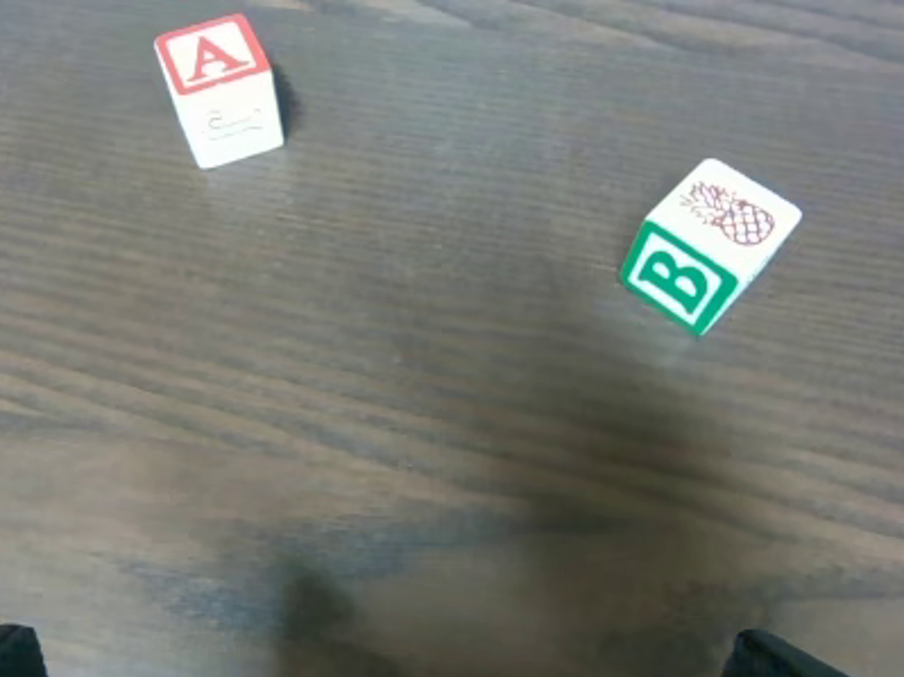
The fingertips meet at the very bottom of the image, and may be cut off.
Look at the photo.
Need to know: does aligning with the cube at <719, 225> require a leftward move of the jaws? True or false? False.
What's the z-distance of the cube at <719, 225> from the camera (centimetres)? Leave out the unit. 19.2
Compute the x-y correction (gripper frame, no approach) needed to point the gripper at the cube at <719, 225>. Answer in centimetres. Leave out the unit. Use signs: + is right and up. (9.1, 3.1)
